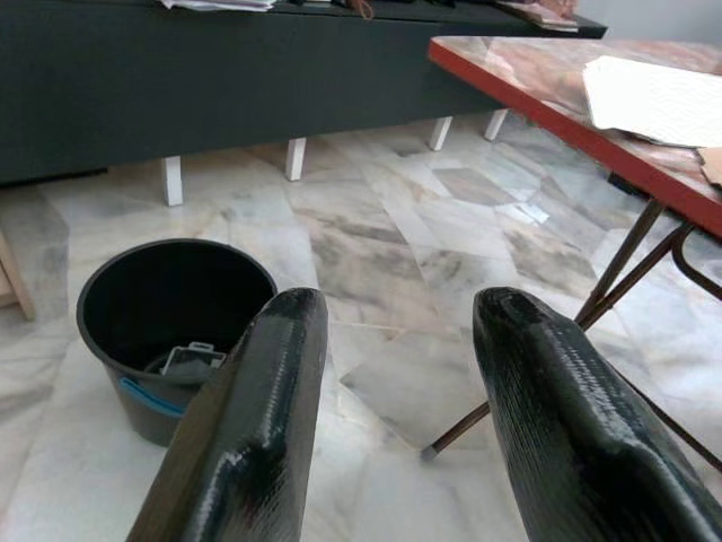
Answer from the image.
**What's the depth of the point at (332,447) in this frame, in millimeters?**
roughly 862 mm

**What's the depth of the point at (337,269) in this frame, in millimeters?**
roughly 1200 mm

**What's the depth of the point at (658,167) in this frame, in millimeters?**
roughly 339 mm

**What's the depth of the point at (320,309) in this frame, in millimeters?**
roughly 98 mm

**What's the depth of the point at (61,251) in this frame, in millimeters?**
roughly 1029 mm

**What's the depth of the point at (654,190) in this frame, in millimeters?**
roughly 344 mm

